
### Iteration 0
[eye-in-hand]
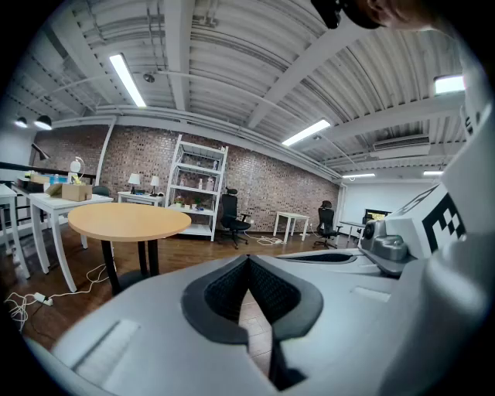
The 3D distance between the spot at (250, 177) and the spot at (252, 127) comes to 128 cm.
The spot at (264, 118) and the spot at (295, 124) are 80 cm apart.
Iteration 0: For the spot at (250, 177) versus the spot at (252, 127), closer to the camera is the spot at (252, 127).

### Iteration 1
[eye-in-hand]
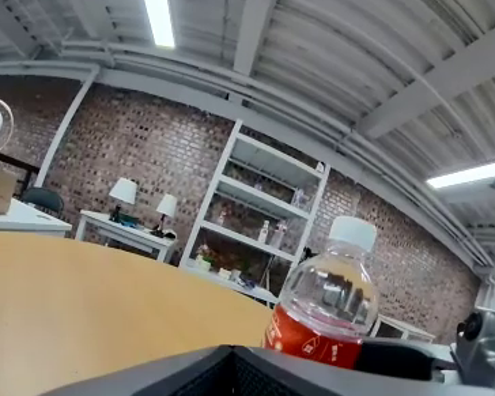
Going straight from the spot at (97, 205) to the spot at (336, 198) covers 302 cm.
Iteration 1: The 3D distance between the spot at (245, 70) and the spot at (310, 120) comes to 91 cm.
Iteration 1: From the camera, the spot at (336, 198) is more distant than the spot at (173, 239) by 77 cm.
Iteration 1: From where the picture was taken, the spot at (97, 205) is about 209 cm away.
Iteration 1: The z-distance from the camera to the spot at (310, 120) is 238 cm.
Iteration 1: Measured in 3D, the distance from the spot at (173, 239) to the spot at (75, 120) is 216 cm.
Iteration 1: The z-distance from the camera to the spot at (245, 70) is 209 cm.
